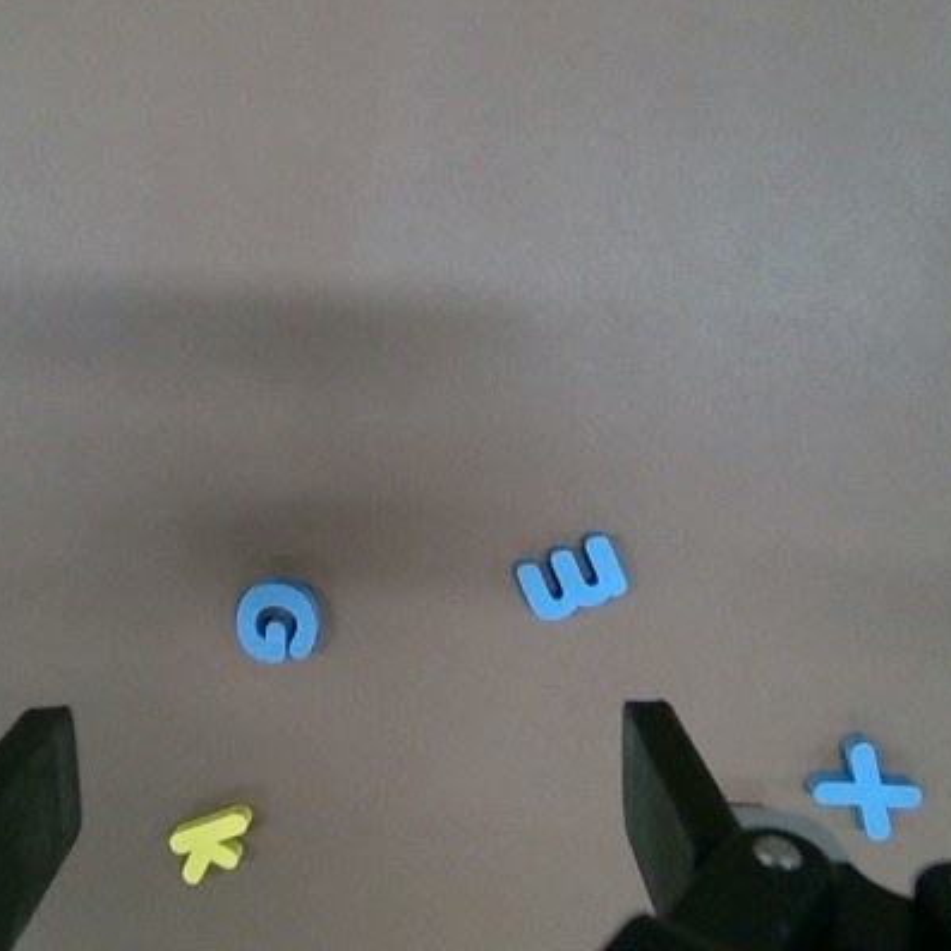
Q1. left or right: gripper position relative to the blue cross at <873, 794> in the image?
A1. left

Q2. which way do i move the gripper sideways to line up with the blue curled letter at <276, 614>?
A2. left

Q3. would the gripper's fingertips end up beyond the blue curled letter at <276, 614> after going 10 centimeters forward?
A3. no

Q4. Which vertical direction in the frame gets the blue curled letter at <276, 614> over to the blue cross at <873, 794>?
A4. down

